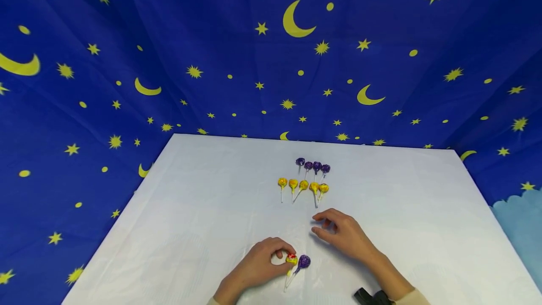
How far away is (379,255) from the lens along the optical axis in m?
0.406

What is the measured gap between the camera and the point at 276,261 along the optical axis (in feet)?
1.549

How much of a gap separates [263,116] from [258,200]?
0.947 ft

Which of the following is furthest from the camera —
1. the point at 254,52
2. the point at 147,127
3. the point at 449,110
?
the point at 147,127

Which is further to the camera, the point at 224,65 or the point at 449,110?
the point at 449,110

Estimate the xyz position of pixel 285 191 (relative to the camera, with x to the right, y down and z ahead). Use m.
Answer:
(0.037, 0.128, 0.586)

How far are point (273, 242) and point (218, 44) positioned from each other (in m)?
0.516

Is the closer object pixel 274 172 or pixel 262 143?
pixel 274 172

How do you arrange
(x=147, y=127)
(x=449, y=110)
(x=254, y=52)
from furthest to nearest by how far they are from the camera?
(x=147, y=127) > (x=449, y=110) > (x=254, y=52)

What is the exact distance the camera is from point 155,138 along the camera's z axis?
0.691 metres

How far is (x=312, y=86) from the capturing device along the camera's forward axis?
540 millimetres

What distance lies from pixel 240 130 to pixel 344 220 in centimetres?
46.5

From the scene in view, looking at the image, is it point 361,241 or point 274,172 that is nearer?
point 361,241

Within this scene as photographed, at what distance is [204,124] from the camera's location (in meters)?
0.706

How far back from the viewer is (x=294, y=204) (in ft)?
1.848

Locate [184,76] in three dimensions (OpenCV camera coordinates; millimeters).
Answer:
(-234, -225, 533)

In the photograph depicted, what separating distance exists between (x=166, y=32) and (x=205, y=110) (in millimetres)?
244

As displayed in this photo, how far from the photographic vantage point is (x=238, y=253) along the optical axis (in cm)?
48.6

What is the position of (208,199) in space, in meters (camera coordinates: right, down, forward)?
(-0.189, 0.155, 0.588)

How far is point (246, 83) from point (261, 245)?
0.450 metres

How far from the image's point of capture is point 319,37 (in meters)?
0.431

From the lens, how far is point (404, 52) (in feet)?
1.416

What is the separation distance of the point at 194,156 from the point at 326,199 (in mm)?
462
